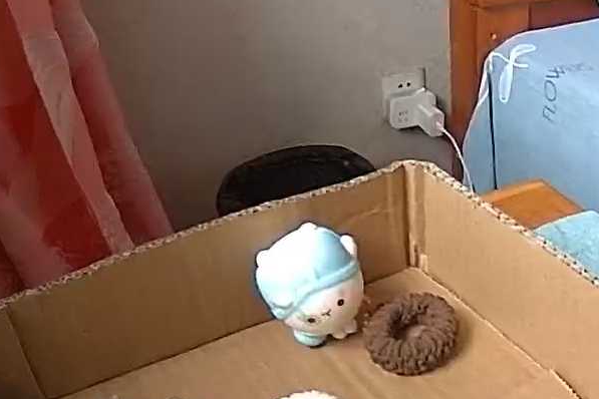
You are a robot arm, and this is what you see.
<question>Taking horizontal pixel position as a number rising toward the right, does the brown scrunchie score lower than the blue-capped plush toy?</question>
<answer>No</answer>
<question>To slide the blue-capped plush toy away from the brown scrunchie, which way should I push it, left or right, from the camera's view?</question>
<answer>Left</answer>
